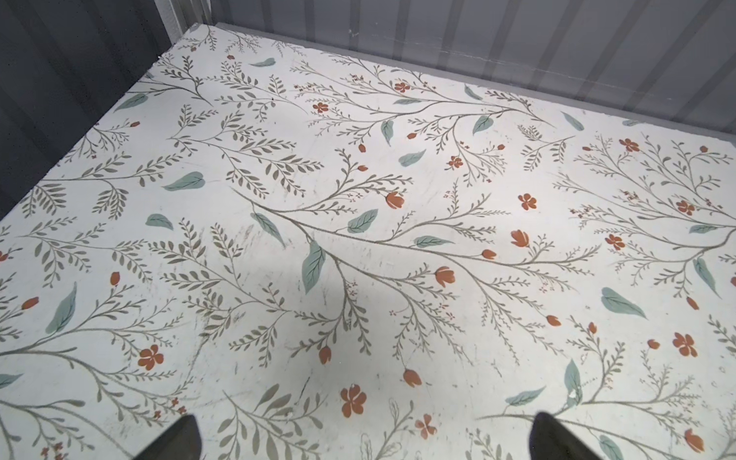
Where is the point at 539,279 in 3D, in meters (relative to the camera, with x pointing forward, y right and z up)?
(0.251, 0.130, -0.035)

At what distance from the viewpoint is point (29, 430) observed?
17.5 cm

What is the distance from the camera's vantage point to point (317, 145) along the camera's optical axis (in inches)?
12.05

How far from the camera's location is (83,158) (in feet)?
0.910

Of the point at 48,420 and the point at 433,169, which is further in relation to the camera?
the point at 433,169

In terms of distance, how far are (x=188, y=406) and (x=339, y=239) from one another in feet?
0.456

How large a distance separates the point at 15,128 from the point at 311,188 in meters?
0.252

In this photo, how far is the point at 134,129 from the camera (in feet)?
0.981

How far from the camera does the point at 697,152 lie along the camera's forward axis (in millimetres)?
341

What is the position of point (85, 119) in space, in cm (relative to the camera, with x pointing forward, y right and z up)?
(33.2, -28.4, 10.3)

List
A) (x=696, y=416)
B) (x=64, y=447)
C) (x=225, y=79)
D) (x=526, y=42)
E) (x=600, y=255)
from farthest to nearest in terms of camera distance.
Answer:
1. (x=526, y=42)
2. (x=225, y=79)
3. (x=600, y=255)
4. (x=696, y=416)
5. (x=64, y=447)

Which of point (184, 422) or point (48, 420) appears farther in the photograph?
point (48, 420)

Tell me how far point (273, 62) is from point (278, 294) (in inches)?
10.11

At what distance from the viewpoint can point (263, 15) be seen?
0.425 metres

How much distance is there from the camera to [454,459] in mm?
184

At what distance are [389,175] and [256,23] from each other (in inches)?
11.67

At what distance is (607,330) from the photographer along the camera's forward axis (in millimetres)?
233

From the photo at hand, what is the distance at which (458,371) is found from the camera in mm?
210

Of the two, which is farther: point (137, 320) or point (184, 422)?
point (137, 320)

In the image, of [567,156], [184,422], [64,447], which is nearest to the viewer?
[184,422]

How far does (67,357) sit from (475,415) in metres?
0.250

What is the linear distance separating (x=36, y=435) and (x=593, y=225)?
401 millimetres

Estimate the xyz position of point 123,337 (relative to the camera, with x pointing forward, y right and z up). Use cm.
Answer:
(20.5, -15.5, -6.4)
